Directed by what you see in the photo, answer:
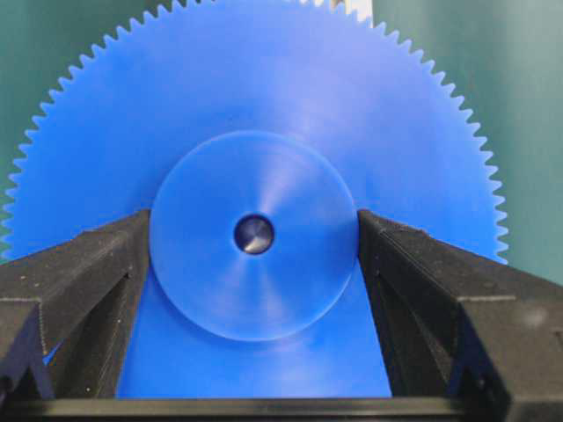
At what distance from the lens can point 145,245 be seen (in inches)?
6.52

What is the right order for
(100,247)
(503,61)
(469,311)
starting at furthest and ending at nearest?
(503,61), (100,247), (469,311)

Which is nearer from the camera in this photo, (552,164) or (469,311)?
(469,311)

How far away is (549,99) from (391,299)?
127mm

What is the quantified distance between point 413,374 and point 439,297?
3.1 centimetres

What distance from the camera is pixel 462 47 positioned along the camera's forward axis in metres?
0.219

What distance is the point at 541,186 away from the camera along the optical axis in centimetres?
22.5

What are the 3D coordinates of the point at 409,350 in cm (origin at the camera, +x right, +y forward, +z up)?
(3.3, 13.2, -3.4)

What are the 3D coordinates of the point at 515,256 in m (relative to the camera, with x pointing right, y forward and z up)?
(0.100, 0.229, -0.020)

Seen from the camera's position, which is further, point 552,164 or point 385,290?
point 552,164

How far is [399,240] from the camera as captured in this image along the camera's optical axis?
136mm

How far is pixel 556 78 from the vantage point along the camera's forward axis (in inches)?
8.60

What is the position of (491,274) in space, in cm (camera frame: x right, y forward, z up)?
(4.3, 10.8, -1.3)

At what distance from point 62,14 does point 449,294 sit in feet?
0.657

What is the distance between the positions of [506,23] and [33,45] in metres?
0.192

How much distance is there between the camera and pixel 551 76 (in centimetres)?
21.9

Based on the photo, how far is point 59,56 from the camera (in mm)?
234

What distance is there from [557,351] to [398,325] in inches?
2.12

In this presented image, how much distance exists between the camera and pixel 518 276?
0.346ft

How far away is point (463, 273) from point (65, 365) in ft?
0.295

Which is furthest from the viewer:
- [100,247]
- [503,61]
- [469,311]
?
[503,61]

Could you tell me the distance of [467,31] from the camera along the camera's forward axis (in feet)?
0.716
